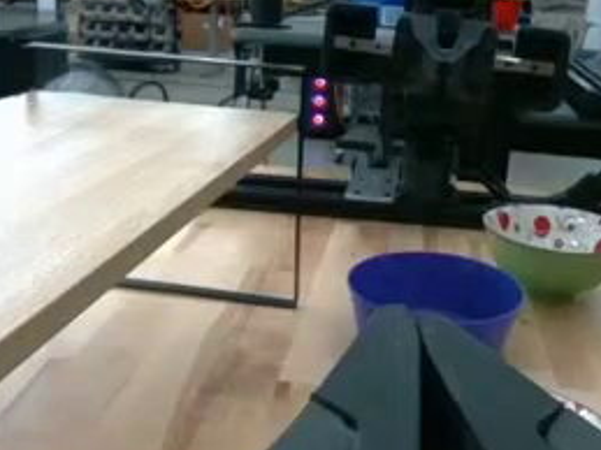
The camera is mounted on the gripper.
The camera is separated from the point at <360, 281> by 52 cm.
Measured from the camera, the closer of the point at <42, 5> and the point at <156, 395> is the point at <156, 395>.
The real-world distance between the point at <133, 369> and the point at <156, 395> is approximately 4 cm.
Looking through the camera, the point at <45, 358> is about 50 cm away.
